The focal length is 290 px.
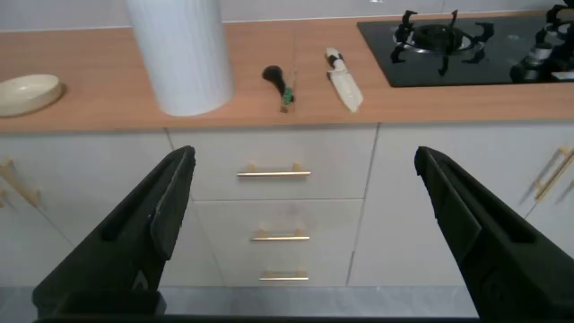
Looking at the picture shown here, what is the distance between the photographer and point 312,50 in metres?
0.67

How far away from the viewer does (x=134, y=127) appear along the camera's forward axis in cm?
48.2

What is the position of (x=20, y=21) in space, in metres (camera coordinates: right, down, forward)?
(-0.826, -0.434, 0.919)

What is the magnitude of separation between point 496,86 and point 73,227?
3.177 ft

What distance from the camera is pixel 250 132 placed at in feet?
1.65

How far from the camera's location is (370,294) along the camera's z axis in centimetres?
93.2

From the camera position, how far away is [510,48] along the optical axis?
617 millimetres

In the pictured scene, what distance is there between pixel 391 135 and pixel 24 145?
667 mm

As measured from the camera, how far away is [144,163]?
563mm

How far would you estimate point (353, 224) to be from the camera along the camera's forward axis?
68.0cm

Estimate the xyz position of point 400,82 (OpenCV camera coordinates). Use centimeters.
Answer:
(20.9, -14.2, 53.5)

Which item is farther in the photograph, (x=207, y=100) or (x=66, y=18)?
(x=66, y=18)

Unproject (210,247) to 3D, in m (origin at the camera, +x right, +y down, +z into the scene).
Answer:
(-0.193, 0.224, 0.758)

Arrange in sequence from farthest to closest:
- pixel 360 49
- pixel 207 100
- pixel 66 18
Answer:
pixel 66 18 → pixel 360 49 → pixel 207 100

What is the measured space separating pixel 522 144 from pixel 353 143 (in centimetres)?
29.4

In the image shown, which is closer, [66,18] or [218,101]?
[218,101]

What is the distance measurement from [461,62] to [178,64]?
53.0 centimetres

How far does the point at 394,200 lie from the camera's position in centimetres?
61.7

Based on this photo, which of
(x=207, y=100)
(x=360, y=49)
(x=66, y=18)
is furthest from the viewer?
(x=66, y=18)

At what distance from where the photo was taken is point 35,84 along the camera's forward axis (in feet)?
1.89

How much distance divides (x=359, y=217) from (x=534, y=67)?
0.44 metres

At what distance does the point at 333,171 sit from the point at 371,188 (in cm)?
9.5

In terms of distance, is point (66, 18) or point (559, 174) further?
point (66, 18)
